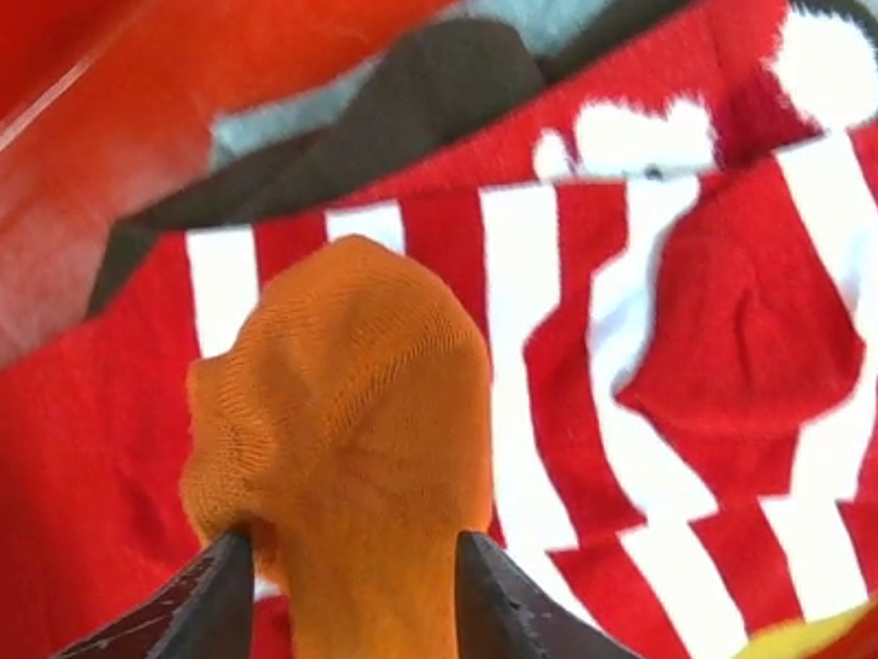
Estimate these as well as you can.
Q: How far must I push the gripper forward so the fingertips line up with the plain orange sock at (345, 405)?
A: The axial distance from the jaws to the plain orange sock at (345, 405) is 0.012 m.
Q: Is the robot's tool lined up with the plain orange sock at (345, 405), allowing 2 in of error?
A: Yes.
